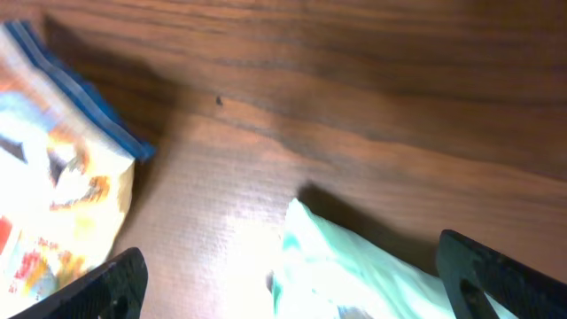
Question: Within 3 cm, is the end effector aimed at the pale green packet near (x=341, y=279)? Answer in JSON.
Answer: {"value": false}

